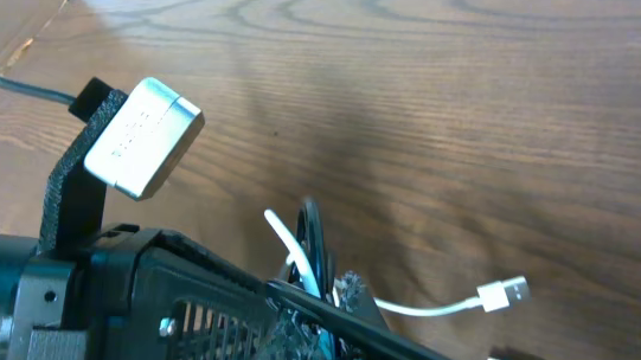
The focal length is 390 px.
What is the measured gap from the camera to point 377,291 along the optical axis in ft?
0.820

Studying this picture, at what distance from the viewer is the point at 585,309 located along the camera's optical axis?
0.202 metres

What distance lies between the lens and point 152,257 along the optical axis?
0.456 ft

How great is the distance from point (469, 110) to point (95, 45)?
2.003 feet

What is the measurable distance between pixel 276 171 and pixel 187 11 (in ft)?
1.170

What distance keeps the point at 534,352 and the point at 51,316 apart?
0.219m

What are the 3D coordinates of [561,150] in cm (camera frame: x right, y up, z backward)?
(15.6, 1.9, -24.9)

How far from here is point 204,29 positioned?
1.678 ft

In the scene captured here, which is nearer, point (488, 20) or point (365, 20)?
point (488, 20)

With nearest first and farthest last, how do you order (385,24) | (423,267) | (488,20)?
(423,267) → (488,20) → (385,24)

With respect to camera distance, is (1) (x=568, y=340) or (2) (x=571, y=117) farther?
(2) (x=571, y=117)

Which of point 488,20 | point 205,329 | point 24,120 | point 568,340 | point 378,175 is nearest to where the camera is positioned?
point 205,329

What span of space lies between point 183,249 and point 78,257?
0.051 meters

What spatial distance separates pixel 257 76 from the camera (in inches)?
16.32

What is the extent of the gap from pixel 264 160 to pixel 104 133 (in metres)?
0.216

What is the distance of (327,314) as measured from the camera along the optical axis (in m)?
0.076

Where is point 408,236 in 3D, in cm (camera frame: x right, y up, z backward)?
(5.9, -3.8, -26.0)

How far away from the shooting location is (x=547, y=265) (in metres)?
0.219

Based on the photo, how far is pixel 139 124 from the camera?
13.4 cm

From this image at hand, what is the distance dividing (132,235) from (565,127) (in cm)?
26.6

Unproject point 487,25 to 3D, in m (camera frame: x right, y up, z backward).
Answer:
(0.141, 0.130, -0.325)

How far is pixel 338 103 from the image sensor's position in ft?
1.140

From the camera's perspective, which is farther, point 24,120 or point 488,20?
point 24,120
